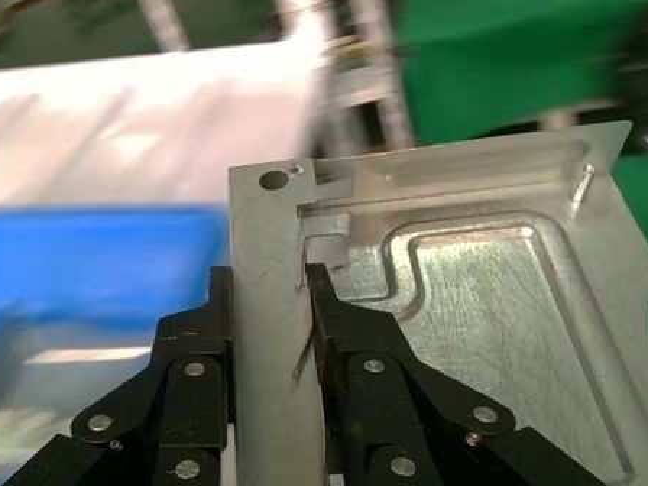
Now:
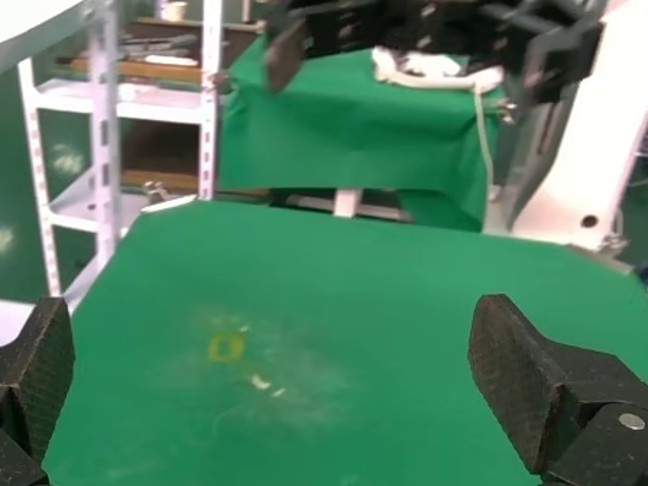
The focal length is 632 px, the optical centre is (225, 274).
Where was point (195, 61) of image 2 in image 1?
[353, 35]
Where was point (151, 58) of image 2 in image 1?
hidden
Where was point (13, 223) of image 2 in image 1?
hidden
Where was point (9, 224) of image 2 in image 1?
hidden
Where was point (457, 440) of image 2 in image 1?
out of view
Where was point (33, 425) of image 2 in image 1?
on the gripper
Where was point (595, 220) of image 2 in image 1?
out of view
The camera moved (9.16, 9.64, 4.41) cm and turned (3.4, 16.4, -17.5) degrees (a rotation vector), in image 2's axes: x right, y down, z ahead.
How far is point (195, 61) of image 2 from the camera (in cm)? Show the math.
Same point in image 1: (353, 35)
Lens distortion: small
Corrected for the turn = (353, 35) rotated by (-3.4, -16.4, 17.5) degrees = (229, 103)
Parallax in y = 103 - 61 = 42 px
Pixels from centre = 103 - 274 = -171 px
Depth = (focal length * move down - pixels from centre * move ahead) / parallax = (632 * 9.64 - (-171) * 4.41) / 42 = (6092.48 - (-754.11)) / 42 = 6846.59 / 42 = 163.0 cm
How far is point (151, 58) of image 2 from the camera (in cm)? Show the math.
Same point in image 1: hidden, so can't triangulate
Estimated depth: about 162.0 cm
